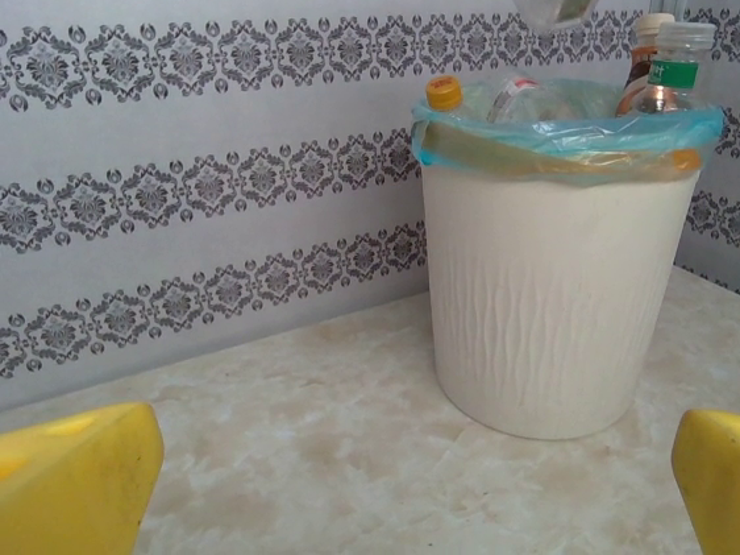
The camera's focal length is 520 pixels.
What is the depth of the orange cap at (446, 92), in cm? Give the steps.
Physical size ≈ 2.9 cm
Opposite edges: (427, 97), (461, 89)
Apparent size = √((461 − 427)² + (97 − 89)²) = 35 px
Distance from the camera = focal length × physical size ÷ apparent size = 520 × 2.9 ÷ 35 = 43.1 cm
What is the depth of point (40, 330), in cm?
53.9
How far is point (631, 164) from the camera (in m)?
0.357
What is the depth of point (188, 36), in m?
0.514
